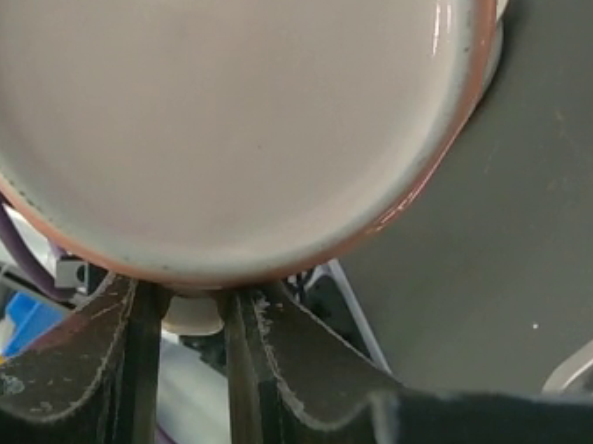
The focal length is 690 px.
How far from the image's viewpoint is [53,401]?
67mm

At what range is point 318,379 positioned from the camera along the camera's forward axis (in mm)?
79

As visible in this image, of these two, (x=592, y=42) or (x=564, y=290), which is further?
(x=592, y=42)

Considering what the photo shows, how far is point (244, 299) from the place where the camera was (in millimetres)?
107

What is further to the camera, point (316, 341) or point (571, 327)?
point (571, 327)

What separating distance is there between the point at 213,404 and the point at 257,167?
0.661m

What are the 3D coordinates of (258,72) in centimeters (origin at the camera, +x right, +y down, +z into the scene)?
(-0.5, -2.1, 9.4)

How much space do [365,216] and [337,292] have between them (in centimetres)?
53.3

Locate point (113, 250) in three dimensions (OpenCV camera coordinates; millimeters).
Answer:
(-28, 4, 102)

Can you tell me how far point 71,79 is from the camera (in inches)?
3.59

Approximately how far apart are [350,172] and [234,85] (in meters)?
0.022

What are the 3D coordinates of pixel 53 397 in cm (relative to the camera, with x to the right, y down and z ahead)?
(-2.4, 1.8, 6.8)

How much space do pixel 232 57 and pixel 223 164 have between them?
16mm

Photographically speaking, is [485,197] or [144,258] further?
[485,197]

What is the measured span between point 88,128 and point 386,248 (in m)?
0.536

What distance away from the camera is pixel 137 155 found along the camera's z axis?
97mm

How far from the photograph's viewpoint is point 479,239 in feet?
1.749

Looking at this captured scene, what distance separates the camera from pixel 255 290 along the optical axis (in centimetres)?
11.1

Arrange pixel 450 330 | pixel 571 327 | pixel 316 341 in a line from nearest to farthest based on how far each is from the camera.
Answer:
pixel 316 341 → pixel 571 327 → pixel 450 330

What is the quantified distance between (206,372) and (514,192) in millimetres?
403

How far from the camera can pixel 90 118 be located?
94 mm

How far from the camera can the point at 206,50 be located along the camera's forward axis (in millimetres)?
92

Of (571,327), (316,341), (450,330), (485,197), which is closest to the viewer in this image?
(316,341)
